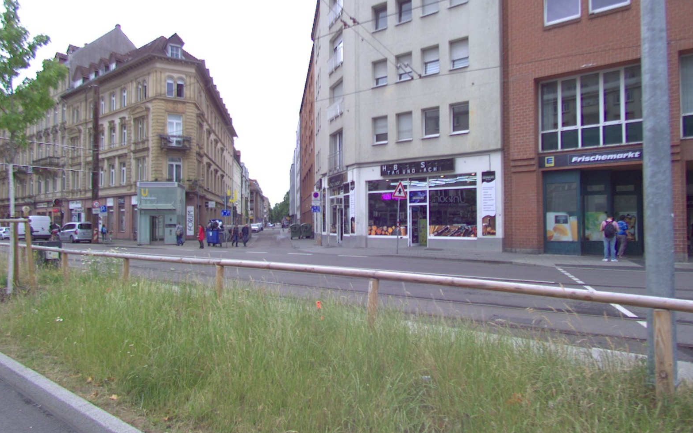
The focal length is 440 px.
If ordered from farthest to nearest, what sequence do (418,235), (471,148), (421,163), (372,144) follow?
(418,235) → (372,144) → (421,163) → (471,148)

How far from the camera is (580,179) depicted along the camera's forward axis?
18.6m

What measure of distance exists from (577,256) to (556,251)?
2.67ft

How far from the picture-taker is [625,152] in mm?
17447

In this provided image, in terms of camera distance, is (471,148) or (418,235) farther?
(418,235)

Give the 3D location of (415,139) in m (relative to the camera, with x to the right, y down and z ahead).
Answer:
(3.38, -3.69, 22.10)

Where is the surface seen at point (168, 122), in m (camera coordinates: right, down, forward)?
(-15.53, -7.94, 37.53)

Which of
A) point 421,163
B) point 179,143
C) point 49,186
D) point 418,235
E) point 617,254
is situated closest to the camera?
point 617,254

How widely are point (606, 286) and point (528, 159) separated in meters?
9.35

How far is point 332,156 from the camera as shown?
28.0 metres

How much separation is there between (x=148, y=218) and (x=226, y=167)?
3360cm

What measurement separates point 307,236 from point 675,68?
3840cm

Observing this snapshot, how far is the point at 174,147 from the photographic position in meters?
37.7

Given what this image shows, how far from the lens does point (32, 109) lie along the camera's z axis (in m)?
7.75

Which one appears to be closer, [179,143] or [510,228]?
[510,228]

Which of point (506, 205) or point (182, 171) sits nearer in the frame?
point (506, 205)

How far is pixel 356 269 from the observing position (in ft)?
48.7

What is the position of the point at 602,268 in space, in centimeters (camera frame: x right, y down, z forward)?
(852, 168, 1529)

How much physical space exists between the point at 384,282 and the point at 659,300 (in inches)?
217

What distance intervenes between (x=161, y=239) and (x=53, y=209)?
25048 mm

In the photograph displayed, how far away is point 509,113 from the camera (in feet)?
65.3

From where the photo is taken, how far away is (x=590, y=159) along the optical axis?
18110 millimetres

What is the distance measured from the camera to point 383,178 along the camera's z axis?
76.2 ft
